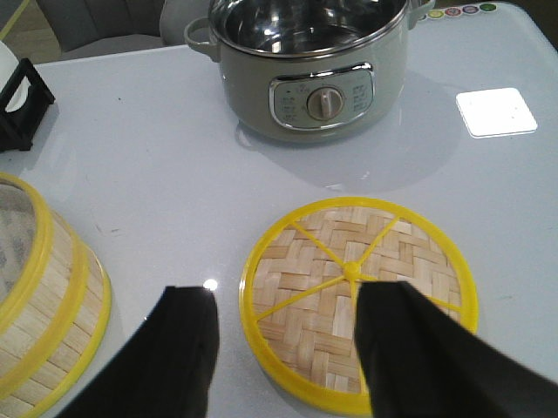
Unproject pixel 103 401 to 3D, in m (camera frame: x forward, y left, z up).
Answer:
(0.071, 0.028, -0.033)

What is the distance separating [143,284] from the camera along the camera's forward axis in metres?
0.468

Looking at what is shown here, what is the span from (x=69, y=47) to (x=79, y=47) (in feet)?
0.108

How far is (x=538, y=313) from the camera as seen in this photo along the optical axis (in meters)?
0.397

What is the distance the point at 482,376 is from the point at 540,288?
40.7 centimetres

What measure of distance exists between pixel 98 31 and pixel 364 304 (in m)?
1.556

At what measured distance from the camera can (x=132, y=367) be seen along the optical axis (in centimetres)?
8.0

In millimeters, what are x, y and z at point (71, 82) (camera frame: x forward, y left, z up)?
(737, 348, 199)

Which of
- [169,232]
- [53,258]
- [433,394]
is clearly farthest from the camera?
[169,232]

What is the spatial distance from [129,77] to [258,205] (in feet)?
1.214

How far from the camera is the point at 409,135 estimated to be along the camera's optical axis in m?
0.560

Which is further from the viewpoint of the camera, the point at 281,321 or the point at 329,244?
the point at 329,244

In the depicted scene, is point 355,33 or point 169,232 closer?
point 169,232

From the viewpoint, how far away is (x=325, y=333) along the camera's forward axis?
379 millimetres

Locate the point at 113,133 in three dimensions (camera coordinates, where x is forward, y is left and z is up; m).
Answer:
(0.638, 0.240, 0.096)

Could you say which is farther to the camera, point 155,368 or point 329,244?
point 329,244

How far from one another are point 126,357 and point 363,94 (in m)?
0.454

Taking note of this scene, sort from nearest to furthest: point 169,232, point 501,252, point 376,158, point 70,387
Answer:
point 70,387, point 501,252, point 169,232, point 376,158

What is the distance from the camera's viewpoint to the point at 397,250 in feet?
1.374

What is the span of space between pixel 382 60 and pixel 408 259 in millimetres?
226

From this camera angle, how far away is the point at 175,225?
0.514 meters

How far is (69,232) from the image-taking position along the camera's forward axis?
1.375ft

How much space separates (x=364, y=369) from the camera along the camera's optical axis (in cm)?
10.3
